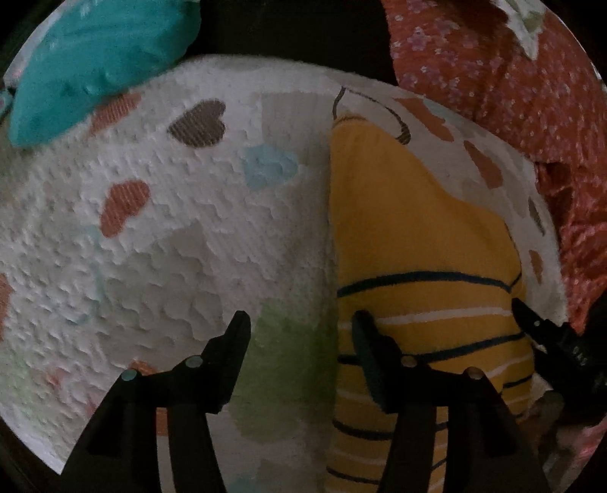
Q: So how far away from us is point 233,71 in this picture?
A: 253 mm
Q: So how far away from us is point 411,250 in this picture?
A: 125 mm
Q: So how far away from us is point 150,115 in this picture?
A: 208 mm
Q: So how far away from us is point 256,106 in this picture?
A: 228 mm
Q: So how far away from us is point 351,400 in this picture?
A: 109 mm
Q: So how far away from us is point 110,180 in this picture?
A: 175 mm
